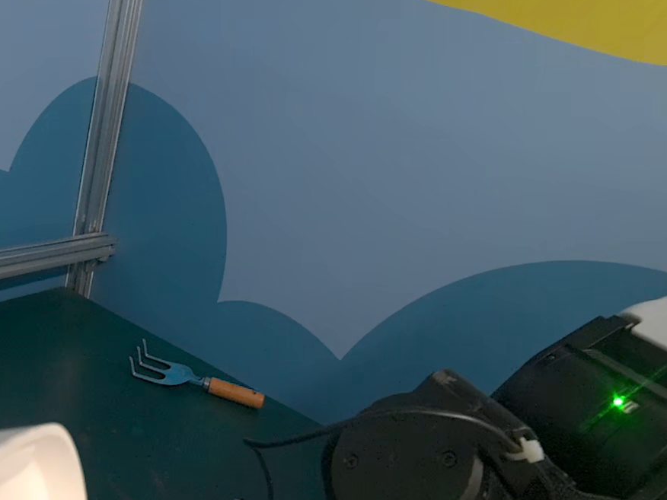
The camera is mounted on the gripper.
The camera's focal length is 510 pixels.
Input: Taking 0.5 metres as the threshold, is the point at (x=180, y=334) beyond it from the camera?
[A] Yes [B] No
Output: [A]
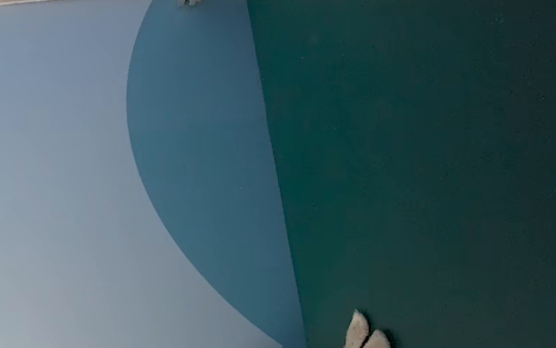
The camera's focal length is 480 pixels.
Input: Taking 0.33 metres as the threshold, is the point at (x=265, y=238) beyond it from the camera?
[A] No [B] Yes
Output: [B]
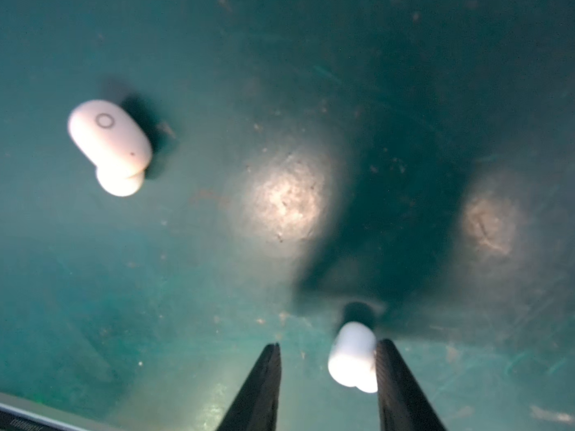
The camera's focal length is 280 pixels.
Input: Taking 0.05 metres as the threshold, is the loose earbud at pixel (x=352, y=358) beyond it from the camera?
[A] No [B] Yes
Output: [B]
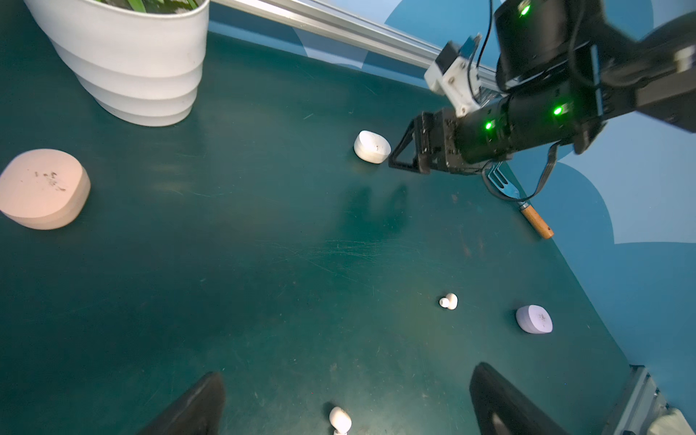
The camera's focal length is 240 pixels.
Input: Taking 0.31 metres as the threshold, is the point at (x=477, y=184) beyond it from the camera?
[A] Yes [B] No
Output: [A]
